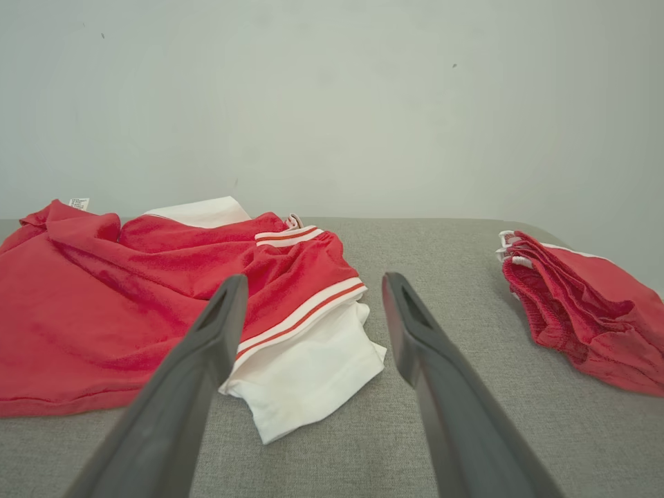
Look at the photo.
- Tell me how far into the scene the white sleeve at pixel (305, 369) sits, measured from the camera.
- Approx. 221 mm.
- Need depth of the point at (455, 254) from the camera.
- Approx. 394 mm.
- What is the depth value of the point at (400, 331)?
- Approx. 91 mm.
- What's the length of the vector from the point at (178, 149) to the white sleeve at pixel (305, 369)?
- Approx. 555 mm.
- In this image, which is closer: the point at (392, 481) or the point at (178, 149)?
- The point at (392, 481).
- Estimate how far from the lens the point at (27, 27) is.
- Approx. 545 mm.
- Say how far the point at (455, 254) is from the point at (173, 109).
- Approx. 532 mm.
